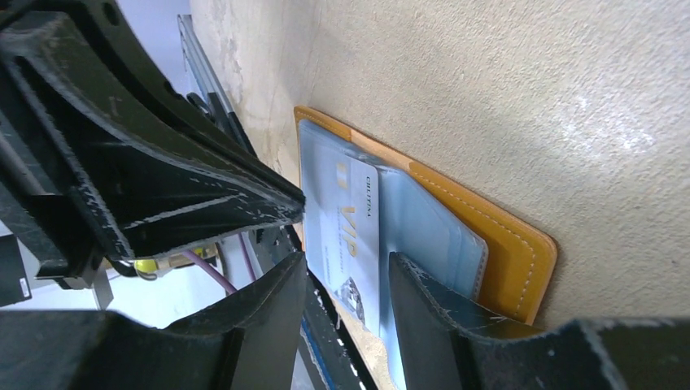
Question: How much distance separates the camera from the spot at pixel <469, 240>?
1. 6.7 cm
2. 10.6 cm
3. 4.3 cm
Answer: 2.

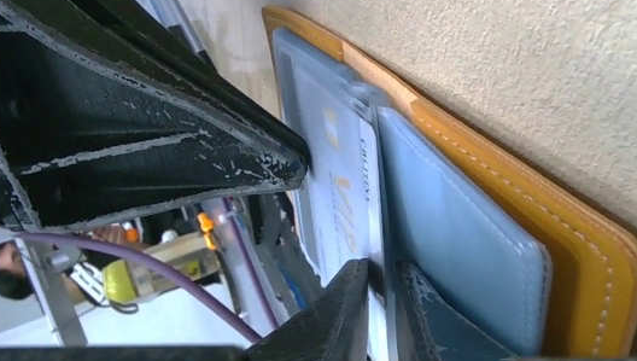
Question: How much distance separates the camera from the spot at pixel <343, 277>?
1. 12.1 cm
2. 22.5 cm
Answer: 1.

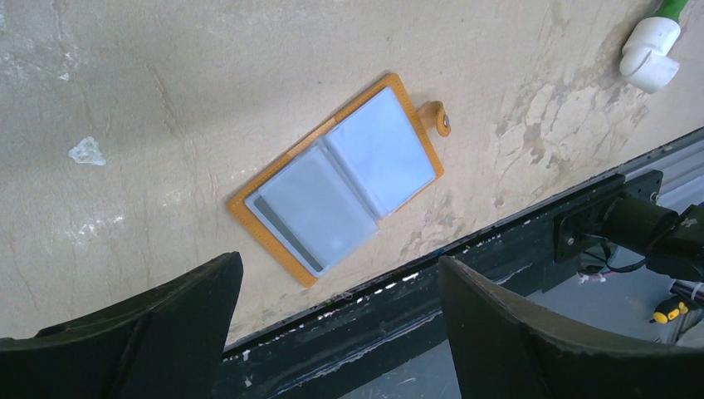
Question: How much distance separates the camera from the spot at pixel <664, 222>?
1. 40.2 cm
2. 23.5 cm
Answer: 1.

